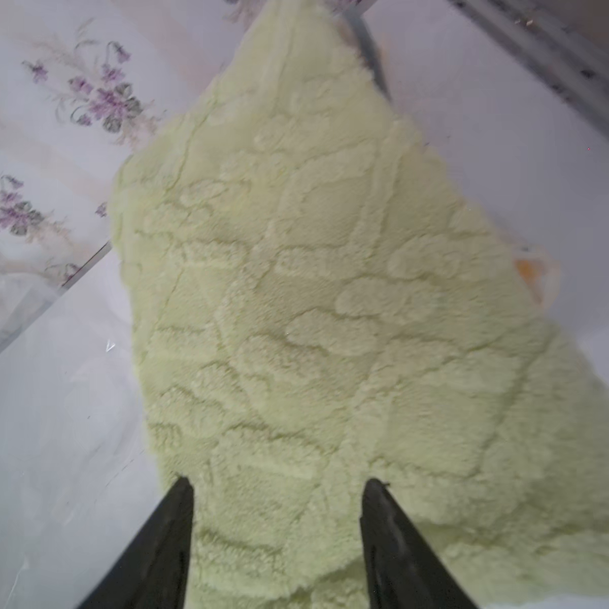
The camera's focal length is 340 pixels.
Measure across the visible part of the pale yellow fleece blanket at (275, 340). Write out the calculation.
Physical size ~ 25.0 cm
Edge pixels: (138, 374), (520, 280)
Size in pixels = sqrt((520 - 138)**2 + (374 - 280)**2) = 393 px
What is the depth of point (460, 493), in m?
0.149
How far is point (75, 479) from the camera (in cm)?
48.8
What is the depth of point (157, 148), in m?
0.309
